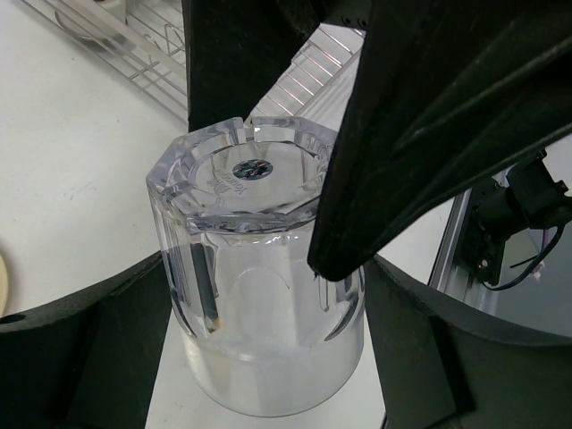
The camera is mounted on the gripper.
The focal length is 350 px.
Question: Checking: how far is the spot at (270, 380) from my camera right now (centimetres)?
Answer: 11.0 cm

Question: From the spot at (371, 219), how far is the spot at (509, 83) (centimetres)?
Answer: 3.7 cm

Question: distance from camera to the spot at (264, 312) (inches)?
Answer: 3.9 in

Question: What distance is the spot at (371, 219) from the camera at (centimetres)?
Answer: 7.8 cm

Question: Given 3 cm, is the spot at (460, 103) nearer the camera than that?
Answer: no

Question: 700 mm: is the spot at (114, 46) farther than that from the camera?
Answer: no

